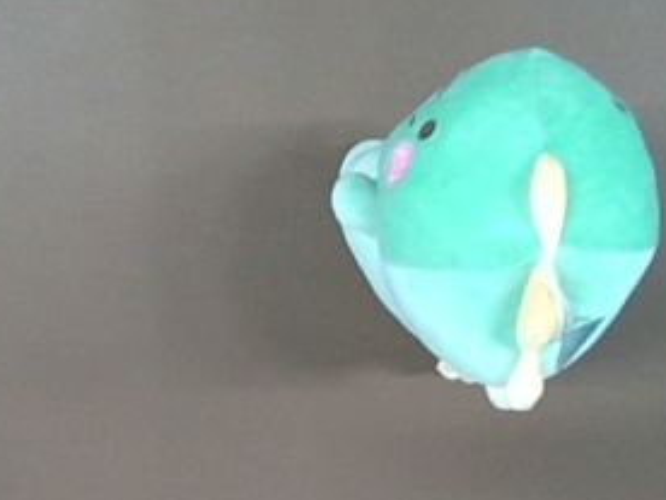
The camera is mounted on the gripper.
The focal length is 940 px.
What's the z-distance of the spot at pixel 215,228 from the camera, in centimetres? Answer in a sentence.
The camera is separated from the spot at pixel 215,228 by 51.3 centimetres.

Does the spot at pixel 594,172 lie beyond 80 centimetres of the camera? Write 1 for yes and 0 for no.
0

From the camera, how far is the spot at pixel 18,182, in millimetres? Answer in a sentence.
The distance between the lens and the spot at pixel 18,182 is 506 millimetres.

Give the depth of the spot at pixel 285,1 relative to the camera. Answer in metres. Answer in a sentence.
Relative to the camera, the spot at pixel 285,1 sits at a depth of 0.501 metres.

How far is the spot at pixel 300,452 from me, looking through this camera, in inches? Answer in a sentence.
The estimated depth of the spot at pixel 300,452 from the camera is 20.8 inches.

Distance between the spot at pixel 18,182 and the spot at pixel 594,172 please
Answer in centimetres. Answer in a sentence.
Taking depth into account, the spot at pixel 18,182 and the spot at pixel 594,172 are 31.1 centimetres apart.

